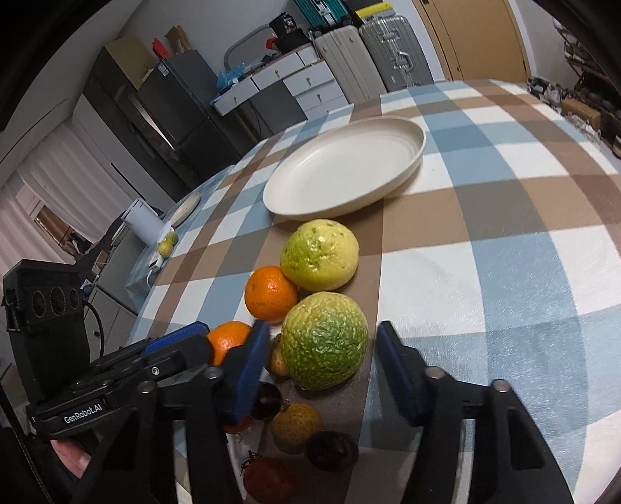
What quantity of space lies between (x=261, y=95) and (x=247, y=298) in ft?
7.714

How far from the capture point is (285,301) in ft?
0.518

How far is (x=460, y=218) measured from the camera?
151 mm

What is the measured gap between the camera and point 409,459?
0.075m

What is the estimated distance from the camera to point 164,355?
0.379 ft

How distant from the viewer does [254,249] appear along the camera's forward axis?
0.261 m

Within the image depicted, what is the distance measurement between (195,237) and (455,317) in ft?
1.339

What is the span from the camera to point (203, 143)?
1.926 meters

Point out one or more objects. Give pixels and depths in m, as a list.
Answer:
- dark fridge [155, 112]: 1.655 m

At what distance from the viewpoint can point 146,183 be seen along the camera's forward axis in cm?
251.3

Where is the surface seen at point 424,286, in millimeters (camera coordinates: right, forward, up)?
(71, 135, -21)

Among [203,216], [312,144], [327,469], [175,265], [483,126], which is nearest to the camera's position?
[327,469]

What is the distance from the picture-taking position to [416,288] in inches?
5.40

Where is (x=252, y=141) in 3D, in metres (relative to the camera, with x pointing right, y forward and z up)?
(-0.568, 2.100, 1.082)

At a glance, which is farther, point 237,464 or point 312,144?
point 312,144

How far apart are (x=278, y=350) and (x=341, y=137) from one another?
0.295 m

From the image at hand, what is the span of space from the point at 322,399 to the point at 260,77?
1932mm

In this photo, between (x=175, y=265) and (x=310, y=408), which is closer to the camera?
(x=310, y=408)
